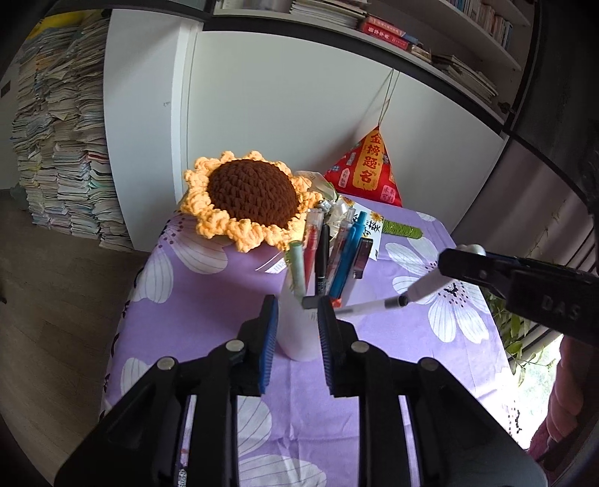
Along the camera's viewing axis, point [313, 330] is 17.7 cm out.
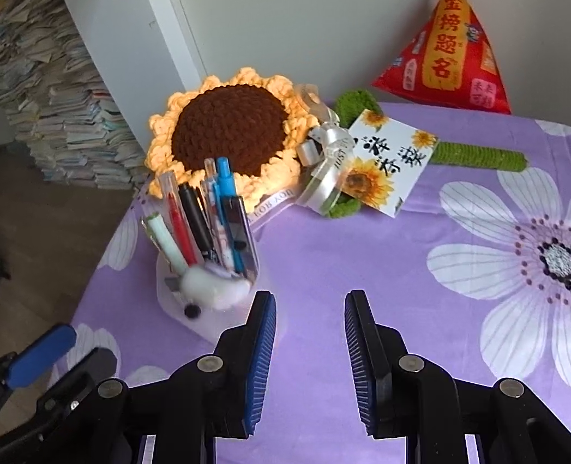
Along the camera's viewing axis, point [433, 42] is 39.1 cm out.
